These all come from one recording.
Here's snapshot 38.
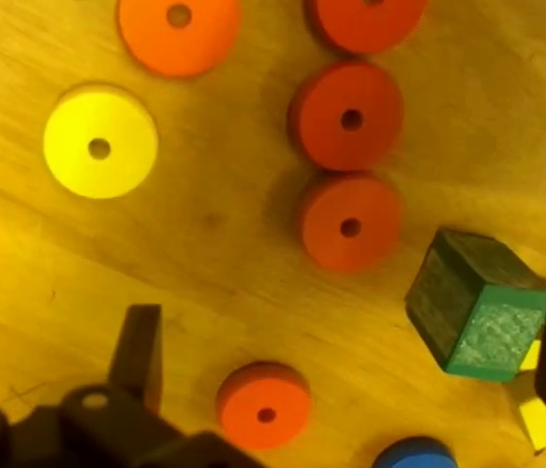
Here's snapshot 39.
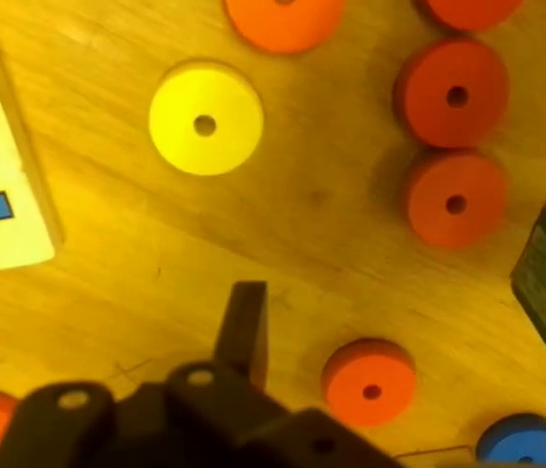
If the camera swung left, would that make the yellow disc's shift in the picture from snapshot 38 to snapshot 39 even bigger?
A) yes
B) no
A)
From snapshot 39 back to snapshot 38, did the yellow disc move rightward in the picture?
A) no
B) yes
A)
